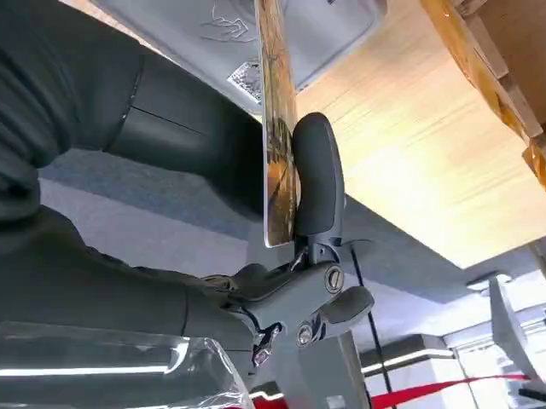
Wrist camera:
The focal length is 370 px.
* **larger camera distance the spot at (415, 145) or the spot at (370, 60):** The spot at (415, 145)
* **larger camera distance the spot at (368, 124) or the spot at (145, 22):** The spot at (368, 124)
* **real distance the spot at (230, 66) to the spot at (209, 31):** 19 millimeters
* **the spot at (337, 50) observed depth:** 175 millimeters
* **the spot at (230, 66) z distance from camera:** 171 millimeters
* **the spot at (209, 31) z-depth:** 156 millimeters
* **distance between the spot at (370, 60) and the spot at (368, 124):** 55 millimeters
